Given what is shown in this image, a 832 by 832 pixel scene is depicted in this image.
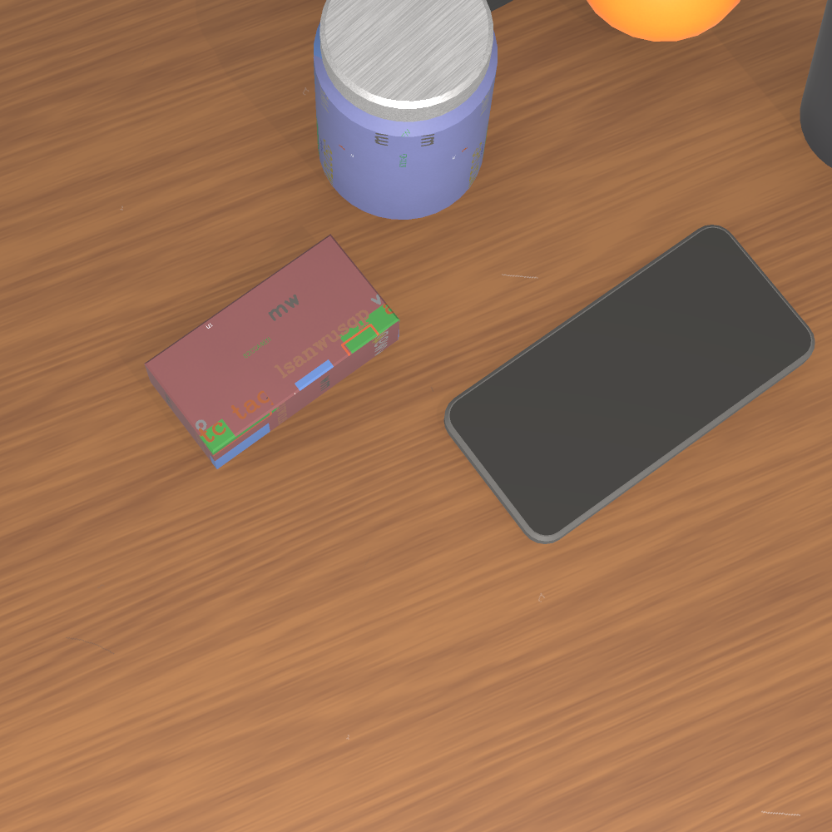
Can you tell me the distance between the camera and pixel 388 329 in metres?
0.752

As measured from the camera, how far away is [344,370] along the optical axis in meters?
0.759

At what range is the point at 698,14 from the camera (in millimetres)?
773

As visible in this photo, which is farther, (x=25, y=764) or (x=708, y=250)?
(x=708, y=250)

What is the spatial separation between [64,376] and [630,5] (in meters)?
0.278

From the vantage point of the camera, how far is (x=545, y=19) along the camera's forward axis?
0.820 m

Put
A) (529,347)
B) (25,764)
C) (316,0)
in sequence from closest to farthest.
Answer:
1. (25,764)
2. (529,347)
3. (316,0)

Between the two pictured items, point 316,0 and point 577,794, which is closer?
point 577,794

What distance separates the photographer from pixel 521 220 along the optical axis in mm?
792

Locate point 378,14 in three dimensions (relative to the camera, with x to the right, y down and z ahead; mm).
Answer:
(-14, -150, 700)

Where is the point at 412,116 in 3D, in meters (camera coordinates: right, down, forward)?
(-0.001, -0.111, 0.698)

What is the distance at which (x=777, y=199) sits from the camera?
79.9cm

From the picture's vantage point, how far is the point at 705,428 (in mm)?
760

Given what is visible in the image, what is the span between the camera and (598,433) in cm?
75.7

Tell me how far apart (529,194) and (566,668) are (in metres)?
0.202

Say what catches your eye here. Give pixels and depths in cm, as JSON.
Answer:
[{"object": "phone", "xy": [627, 383], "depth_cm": 76.4}, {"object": "jar", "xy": [403, 101], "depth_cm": 69.0}]

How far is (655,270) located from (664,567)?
0.124 m

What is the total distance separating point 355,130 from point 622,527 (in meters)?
0.191
